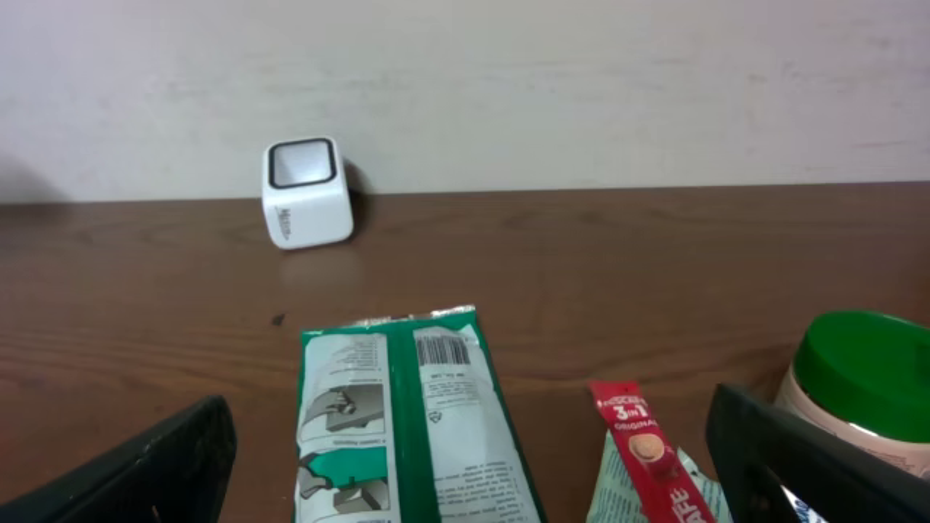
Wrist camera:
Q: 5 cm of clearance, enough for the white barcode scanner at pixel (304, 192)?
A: nope
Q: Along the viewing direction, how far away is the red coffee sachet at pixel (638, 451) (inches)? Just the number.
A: 9.5
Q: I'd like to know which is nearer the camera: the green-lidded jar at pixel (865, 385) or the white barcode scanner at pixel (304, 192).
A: green-lidded jar
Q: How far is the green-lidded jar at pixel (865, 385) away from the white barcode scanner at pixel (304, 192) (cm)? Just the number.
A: 45.7
